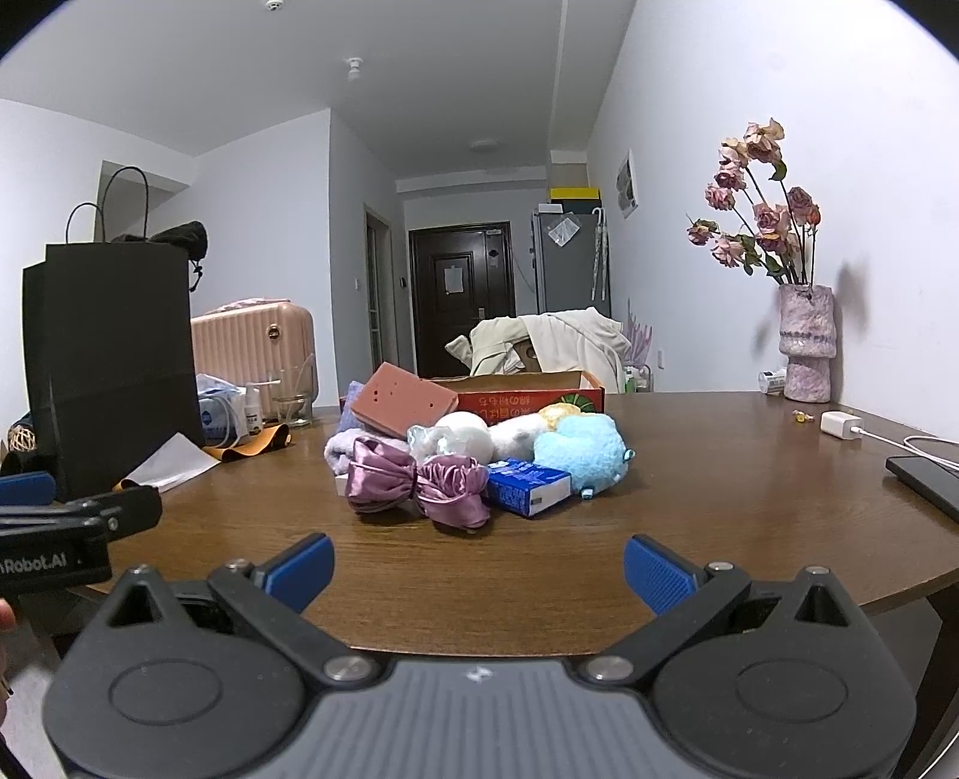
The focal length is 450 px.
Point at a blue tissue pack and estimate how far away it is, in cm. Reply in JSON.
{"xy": [528, 486], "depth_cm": 33.7}
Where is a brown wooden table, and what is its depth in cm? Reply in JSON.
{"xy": [690, 480], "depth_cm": 38.8}
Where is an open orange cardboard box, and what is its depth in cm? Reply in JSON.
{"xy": [528, 393], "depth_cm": 51.6}
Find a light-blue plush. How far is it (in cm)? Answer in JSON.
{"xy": [579, 450], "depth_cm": 37.9}
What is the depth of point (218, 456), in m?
0.549
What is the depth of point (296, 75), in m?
1.997
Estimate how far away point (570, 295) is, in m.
3.208
